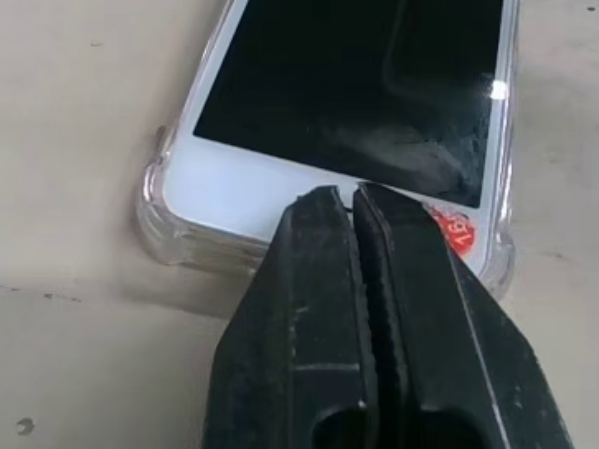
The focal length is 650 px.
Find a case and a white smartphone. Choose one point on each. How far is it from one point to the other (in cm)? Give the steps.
Case: pixel (174, 240), depth ≈ 10.7 cm
White smartphone: pixel (357, 66), depth ≈ 12.6 cm
Offset across the image ≈ 4.5 cm
Depth offset = 12.6 − 10.7 = 1.9 cm
Total distance = √(offset across the image² + depth offset²) = √(4.5² + 1.9²) = 4.9 cm
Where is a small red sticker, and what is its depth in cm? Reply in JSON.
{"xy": [459, 228], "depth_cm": 10.7}
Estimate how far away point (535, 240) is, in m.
0.116
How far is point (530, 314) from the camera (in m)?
0.108
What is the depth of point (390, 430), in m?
0.061
